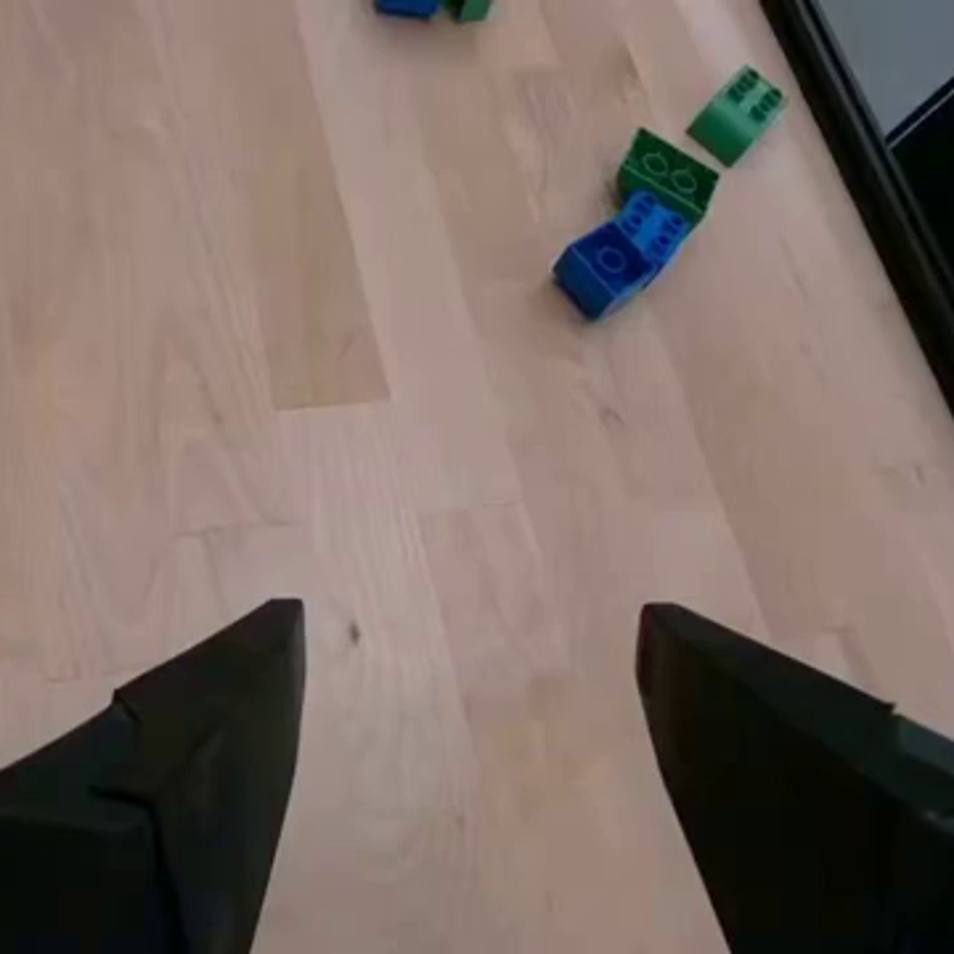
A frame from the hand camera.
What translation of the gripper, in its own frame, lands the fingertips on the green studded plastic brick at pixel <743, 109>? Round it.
17 centimetres to the right, 8 centimetres up and 40 centimetres forward
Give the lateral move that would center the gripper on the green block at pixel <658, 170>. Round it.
11 centimetres to the right
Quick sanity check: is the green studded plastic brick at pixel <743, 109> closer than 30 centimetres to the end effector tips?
no
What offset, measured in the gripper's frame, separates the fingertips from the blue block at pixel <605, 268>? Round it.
8 centimetres to the right, then 1 centimetre up, then 30 centimetres forward
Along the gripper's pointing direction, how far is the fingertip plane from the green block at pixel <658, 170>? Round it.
about 35 centimetres
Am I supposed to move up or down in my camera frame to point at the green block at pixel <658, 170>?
up
